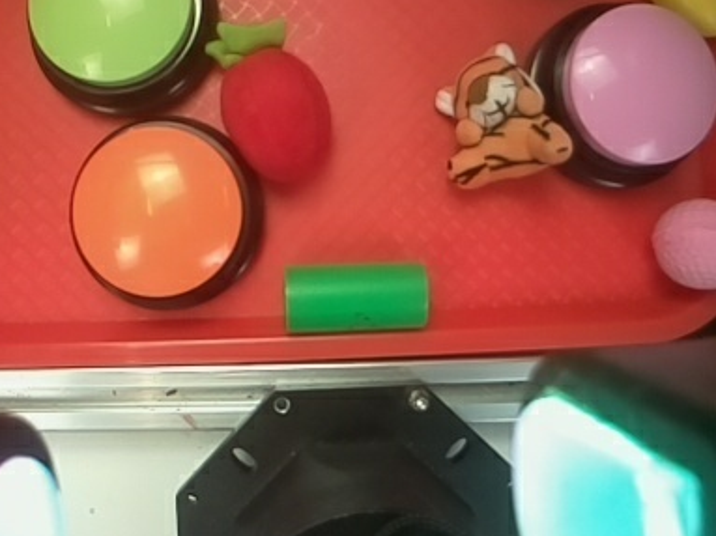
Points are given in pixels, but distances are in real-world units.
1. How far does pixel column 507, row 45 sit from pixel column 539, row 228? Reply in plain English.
Approximately 0.088 m.
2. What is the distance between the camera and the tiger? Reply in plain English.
I'd say 0.272 m.
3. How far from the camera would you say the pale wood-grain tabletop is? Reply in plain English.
No pale wood-grain tabletop in view, so I can't say.
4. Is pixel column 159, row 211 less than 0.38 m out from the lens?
yes
